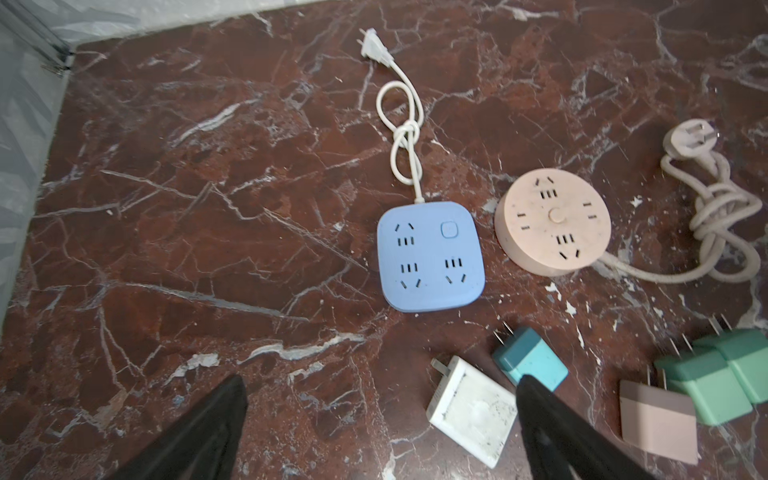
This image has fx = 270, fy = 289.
Would cropping away the right half of the photo leave the teal plug at <534, 357> in it? Format: JSON
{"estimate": "no"}
To make the centring error on the teal plug at <534, 357> worse, should the camera be rotated left or right? Format: JSON
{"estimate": "left"}
